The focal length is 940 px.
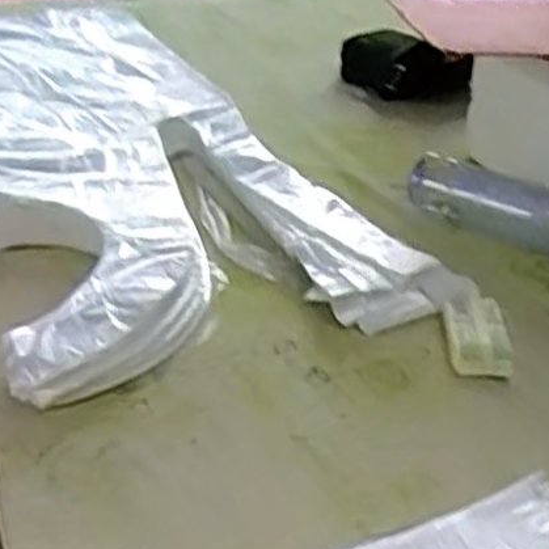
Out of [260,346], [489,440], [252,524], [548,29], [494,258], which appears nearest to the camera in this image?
[252,524]

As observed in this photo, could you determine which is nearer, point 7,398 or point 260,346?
point 7,398

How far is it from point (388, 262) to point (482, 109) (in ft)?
1.16

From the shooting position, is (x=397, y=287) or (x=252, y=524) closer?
(x=252, y=524)

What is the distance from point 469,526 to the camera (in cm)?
55.2

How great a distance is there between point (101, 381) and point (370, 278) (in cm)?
23.9

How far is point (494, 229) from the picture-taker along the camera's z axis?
0.93 meters

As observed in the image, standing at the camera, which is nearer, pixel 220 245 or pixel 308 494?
pixel 308 494

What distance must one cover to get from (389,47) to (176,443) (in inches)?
31.84

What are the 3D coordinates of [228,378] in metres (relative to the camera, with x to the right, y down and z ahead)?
(-0.034, 0.077, 0.703)

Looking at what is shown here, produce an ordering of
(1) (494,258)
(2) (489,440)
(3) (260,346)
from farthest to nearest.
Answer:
(1) (494,258) → (3) (260,346) → (2) (489,440)

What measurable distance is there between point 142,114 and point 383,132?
29.8cm

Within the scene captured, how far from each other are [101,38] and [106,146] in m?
0.48

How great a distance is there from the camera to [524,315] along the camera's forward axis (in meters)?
0.78

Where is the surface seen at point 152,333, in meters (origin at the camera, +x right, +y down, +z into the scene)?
(-0.092, 0.044, 0.715)

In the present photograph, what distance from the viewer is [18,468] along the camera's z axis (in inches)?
24.84

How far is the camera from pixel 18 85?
1.23 meters

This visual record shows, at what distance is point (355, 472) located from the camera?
1.998 ft

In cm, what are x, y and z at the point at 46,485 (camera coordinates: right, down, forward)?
(-14.8, 13.7, 62.1)

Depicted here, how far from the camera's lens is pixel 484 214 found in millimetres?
937

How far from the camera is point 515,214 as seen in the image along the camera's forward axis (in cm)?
91.2

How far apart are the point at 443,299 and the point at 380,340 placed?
2.94 inches

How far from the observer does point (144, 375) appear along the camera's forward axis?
0.70 m
